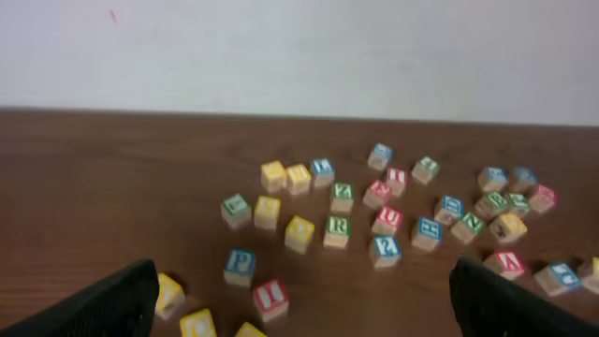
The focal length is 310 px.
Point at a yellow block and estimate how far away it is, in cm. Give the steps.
Position in the image: (197, 323)
Edge pixels: (180, 322), (212, 322)
Apparent span = 212 − 180 = 32 px
Real span ≈ 3.2 cm
Distance from the camera = focal length × real span ÷ apparent span = 310 × 3.2 ÷ 32 = 31.0 cm
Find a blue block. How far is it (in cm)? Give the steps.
Position in the image: (241, 257)
Edge pixels: (228, 258), (253, 264)
Apparent span = √((253 − 228)² + (264 − 258)²) = 26 px
Real span ≈ 3.0 cm
Distance from the camera = focal length × real span ÷ apparent span = 310 × 3.0 ÷ 26 = 35.8 cm
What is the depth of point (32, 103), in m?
0.522
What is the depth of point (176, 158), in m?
0.485
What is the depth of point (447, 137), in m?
0.615
